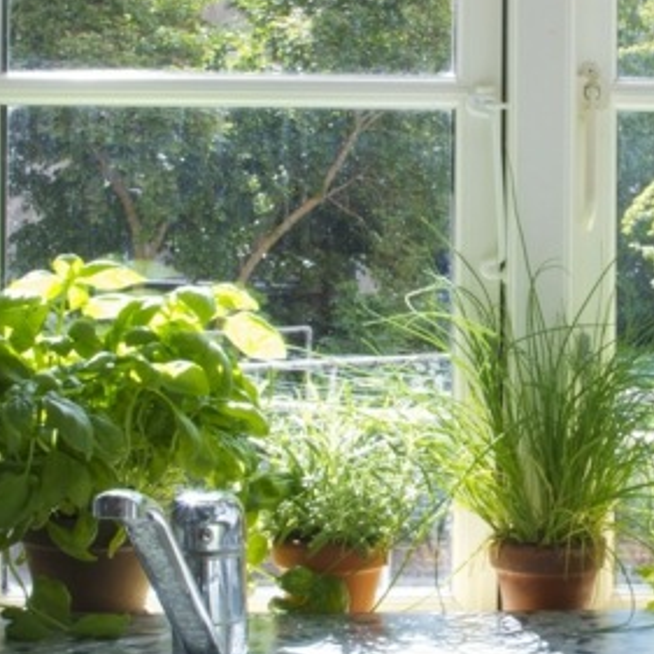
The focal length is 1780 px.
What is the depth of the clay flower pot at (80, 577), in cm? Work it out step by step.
Edges: (29, 570), (143, 571)
Real size ~ 13.3 cm
Size in the image = sqrt((143 - 29)**2 + (571 - 570)**2) = 114 px
Distance from the camera = focal length * real size / size in the image = 1780 * 13.3 / 114 = 207.7 cm
